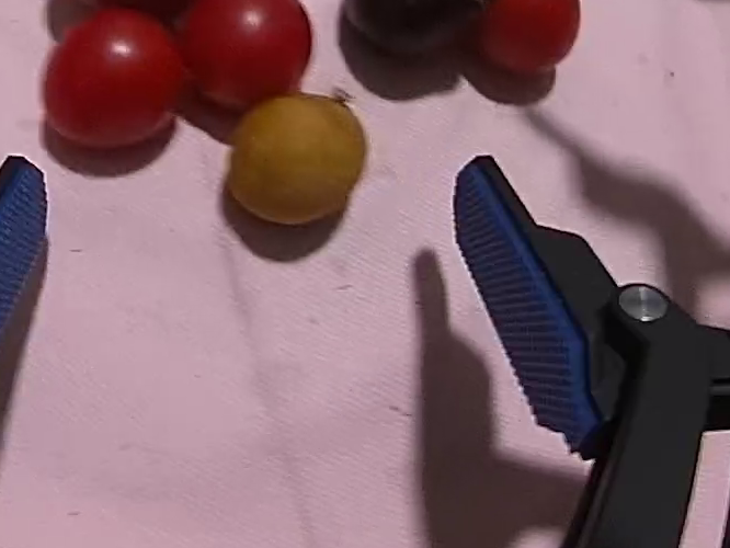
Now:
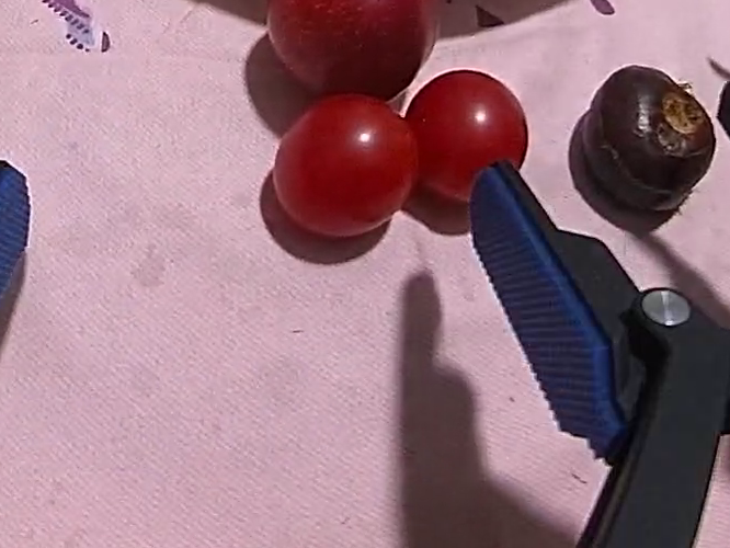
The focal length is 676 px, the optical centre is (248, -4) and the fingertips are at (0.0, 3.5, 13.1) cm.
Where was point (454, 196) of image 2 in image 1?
[231, 102]
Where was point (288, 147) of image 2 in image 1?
[47, 65]
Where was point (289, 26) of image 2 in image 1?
out of view
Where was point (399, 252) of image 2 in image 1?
[182, 164]
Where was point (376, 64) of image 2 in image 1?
out of view
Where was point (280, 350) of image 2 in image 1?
[65, 271]
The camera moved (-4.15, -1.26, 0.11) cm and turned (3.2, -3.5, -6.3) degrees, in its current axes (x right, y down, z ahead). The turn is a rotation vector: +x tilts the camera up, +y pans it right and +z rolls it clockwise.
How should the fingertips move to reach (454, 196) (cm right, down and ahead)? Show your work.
Match in image 1: (231, 102)
Lens distortion: large, but it has little effect on this depth
With the camera's turn undone = (231, 102) rotated by (-3.2, 3.5, 6.3) degrees = (259, 141)
Disparity in x = 259 - 454 = -195 px
Pixels from centre = 259 - 248 = 11 px
Depth = (focal length * move right - pixels from centre * move ahead) / disparity = (676 * (-4.15) - 11 * 0.11) / (-195) = (-2805.4 - 1.21) / (-195) = -2806.61 / (-195) = 14.4 cm
Right of the camera ~ 4.7 cm
Down from the camera ~ 4.5 cm
From the fingertips = (right, down, depth) - fingertips = (4.7, 4.5, 14.4) - (0.0, 3.5, 13.1) = (4.7, 1.0, 1.3) cm
If I closed now, would that point be between the fingertips? maybe
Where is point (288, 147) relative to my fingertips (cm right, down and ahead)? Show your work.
Match in image 1: (47, 65)
Lens distortion: small
With the camera's turn undone = (47, 65) rotated by (-3.2, 3.5, 6.3) degrees = (82, 82)
Disparity in x = 82 - 288 = -206 px
Pixels from centre = 82 - 248 = -166 px
Depth = (focal length * move right - pixels from centre * move ahead) / disparity = (676 * (-4.15) - (-166) * 0.11) / (-206) = (-2805.4 - (-18.26)) / (-206) = -2787.14 / (-206) = 13.5 cm
Right of the camera = (x - centre x) * depth / focal length = (288 - 248) * 13.5 / 676 = 0.8 cm
Down from the camera = (y - centre y) * depth / focal length = (147 - (-4)) * 13.5 / 676 = 3.0 cm
From the fingertips = (right, down, depth) - fingertips = (0.8, 3.0, 13.5) - (0.0, 3.5, 13.1) = (0.8, -0.5, 0.4) cm
If I closed now, would that point be between the fingertips? maybe
